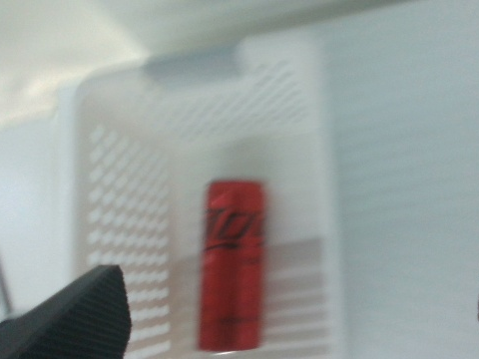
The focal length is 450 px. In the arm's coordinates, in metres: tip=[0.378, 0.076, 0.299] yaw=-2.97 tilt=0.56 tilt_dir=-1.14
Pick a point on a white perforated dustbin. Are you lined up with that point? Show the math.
White perforated dustbin: at (115, 189)
Where the gripper would land: (345, 267)
Gap right in the image ≈ -0.169 m
Gap up in the image ≈ 0.066 m
Image right, in the arm's axes = (cos(yaw), sin(yaw)) = (cos(-2.97), sin(-2.97)) = (-0.985, -0.171)
Image up, in the arm's axes = (-sin(yaw), cos(yaw)) = (0.171, -0.985)
Move = gap right × image right + gap up × image up = -0.169 × (-0.985, -0.171) + 0.066 × (0.171, -0.985) = (0.178, -0.036) m
Goal = tip + move = (0.378, 0.076) + (0.178, -0.036) = (0.556, 0.040) m
Length of the move = √(0.178² + (-0.036)²) = 0.182 m
Lined up (within 0.02 m)? 0.182 ≥ 0.02, so no
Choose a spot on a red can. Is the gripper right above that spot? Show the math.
Red can: at (232, 261)
Where the gripper would land: (345, 267)
Gap right in the image ≈ -0.087 m
Gap up in the image ≈ 0.008 m
Image right, in the arm's axes = (cos(yaw), sin(yaw)) = (cos(-2.97), sin(-2.97)) = (-0.985, -0.171)
Image up, in the arm's axes = (-sin(yaw), cos(yaw)) = (0.171, -0.985)
Move = gap right × image right + gap up × image up = -0.087 × (-0.985, -0.171) + 0.008 × (0.171, -0.985) = (0.087, 0.007) m
Goal = tip + move = (0.378, 0.076) + (0.087, 0.007) = (0.465, 0.083) m
Length of the move = √(0.087² + 0.007²) = 0.087 m
Lined up (within 0.02 m)? 0.087 ≥ 0.02, so no
